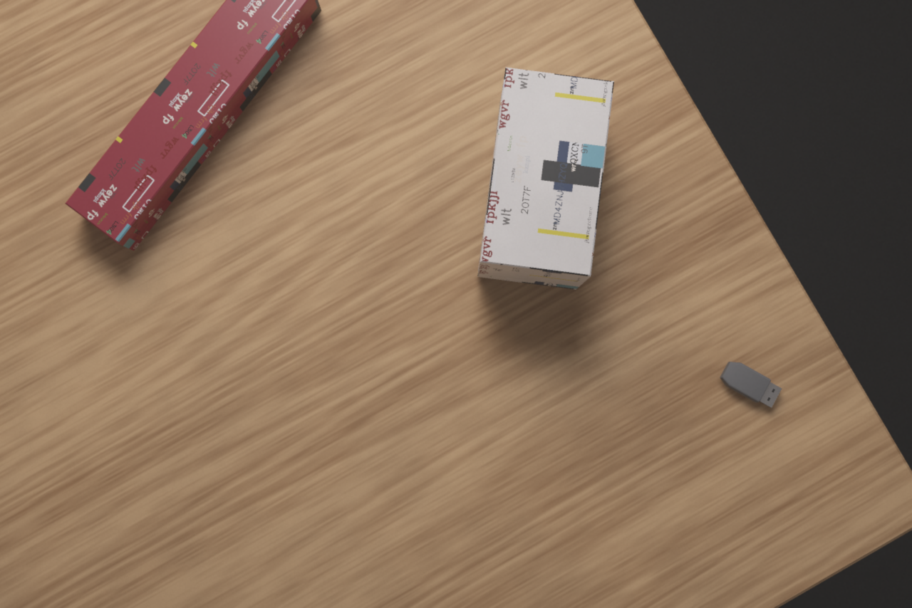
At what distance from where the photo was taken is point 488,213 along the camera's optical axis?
0.620 m

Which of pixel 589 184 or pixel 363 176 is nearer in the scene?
pixel 589 184

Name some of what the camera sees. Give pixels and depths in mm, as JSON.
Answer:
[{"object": "plug", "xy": [749, 384], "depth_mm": 678}]

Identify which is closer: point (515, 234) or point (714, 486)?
point (515, 234)

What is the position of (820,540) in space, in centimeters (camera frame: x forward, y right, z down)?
(67.9, 23.1, 15.0)

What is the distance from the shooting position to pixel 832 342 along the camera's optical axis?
69.0 cm

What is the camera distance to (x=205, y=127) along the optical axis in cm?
66.6

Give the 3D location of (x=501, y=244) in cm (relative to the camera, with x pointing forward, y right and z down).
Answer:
(61.8, 2.6, -3.4)

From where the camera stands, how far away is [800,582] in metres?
0.677

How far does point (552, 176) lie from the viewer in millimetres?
622

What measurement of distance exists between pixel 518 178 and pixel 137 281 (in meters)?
0.259

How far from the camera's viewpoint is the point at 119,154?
664 millimetres

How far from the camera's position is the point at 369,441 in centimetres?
68.4

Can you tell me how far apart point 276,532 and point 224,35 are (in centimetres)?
31.4

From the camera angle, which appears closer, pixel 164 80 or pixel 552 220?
pixel 552 220

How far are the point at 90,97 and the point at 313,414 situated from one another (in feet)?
0.837

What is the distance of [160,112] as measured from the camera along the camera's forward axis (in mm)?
667

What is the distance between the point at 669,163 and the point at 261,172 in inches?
10.47
